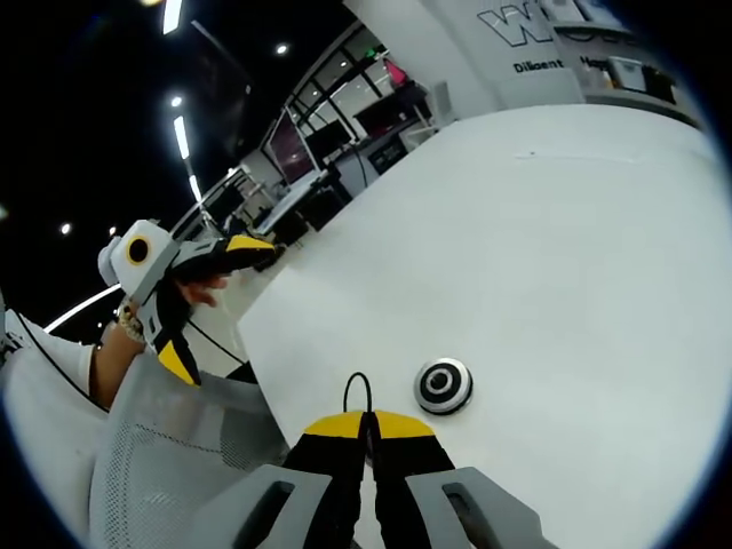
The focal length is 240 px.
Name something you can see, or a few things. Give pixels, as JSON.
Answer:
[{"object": "ring", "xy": [356, 389]}]

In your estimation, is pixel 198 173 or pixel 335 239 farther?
pixel 198 173

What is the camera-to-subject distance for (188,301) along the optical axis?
230 mm

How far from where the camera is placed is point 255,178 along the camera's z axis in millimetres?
4763

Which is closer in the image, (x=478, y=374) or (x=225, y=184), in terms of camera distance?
(x=478, y=374)

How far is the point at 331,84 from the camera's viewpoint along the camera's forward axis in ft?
9.32

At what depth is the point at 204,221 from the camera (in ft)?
14.53

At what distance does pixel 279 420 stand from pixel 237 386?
0.11 m

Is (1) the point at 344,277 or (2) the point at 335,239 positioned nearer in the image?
(1) the point at 344,277

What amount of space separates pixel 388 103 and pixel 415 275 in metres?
3.02

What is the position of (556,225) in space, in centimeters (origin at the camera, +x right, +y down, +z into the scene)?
(20.7, -7.2, 20.2)

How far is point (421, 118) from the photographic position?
73.32 inches

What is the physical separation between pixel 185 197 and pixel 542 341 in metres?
5.74

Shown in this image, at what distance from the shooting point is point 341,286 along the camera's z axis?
35.8 centimetres

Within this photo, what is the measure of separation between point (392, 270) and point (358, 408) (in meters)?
0.18

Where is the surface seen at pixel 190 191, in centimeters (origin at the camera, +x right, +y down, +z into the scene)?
(-373.6, -207.2, 373.2)

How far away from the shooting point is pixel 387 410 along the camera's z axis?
18.1 cm

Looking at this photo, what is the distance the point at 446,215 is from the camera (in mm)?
338
